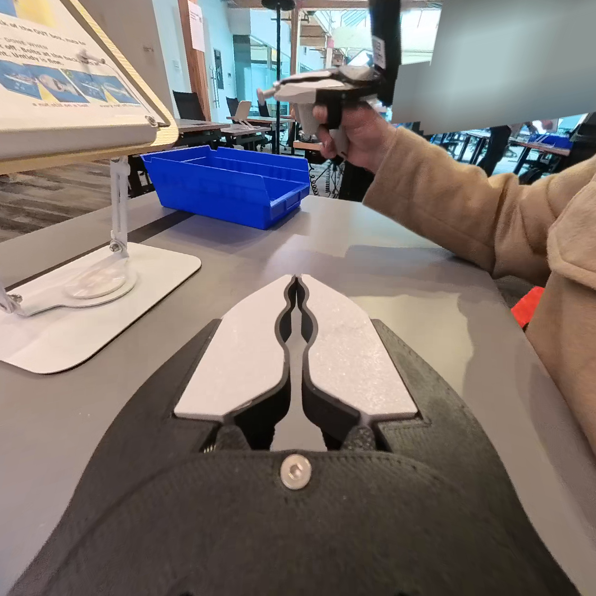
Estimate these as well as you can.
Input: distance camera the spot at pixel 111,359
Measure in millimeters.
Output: 236 millimeters
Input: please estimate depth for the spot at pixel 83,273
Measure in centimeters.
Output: 31.9 centimeters
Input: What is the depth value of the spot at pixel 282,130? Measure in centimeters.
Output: 463.6 centimeters
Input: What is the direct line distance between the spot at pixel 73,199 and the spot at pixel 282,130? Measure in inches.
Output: 139.2 inches
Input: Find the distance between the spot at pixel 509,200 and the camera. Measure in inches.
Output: 14.3 inches
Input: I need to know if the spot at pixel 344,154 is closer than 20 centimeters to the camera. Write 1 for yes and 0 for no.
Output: 0
